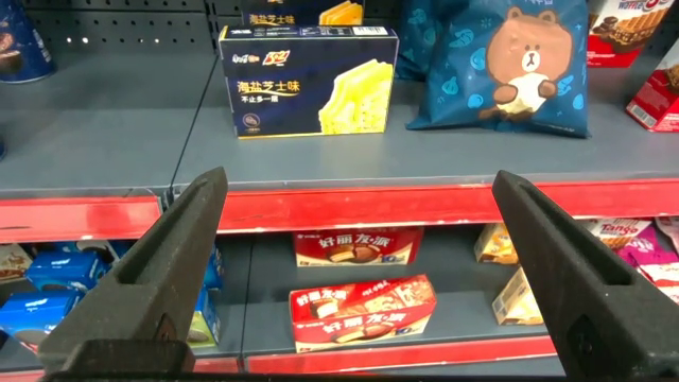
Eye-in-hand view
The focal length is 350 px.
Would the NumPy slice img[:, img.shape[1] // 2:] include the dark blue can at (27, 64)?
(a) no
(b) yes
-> (a)
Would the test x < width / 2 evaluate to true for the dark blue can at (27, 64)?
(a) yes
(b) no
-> (a)
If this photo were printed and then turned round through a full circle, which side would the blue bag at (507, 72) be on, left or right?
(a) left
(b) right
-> (b)
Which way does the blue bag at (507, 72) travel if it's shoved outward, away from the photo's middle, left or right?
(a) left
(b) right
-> (b)
